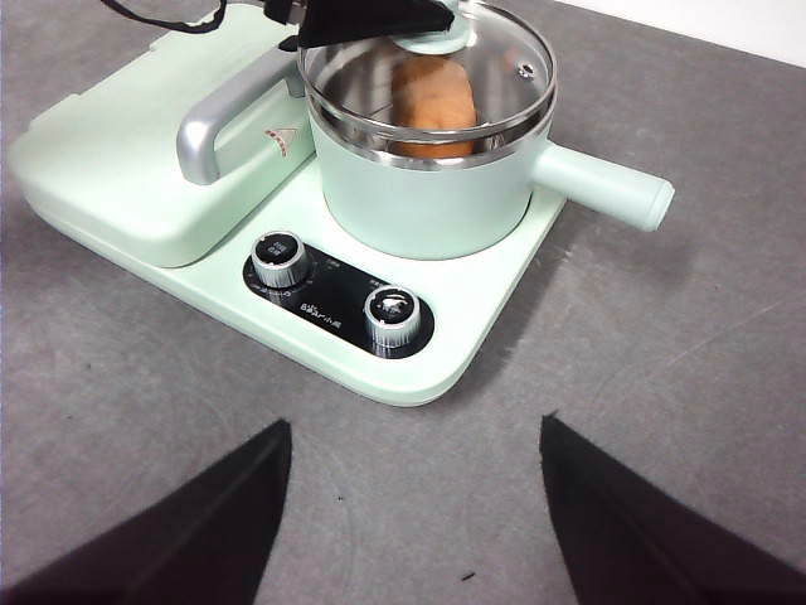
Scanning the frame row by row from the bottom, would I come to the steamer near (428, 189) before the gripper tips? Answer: No.
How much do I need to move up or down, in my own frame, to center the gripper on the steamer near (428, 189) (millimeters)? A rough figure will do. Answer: 13 millimeters up.
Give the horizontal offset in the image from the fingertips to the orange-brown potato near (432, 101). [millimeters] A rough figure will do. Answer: 12 millimeters right.
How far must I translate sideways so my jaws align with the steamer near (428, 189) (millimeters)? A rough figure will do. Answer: 9 millimeters right.
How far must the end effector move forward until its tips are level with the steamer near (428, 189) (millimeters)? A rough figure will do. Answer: 225 millimeters.
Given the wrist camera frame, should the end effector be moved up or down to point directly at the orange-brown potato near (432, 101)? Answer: Up.
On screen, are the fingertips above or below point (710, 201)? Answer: Below.
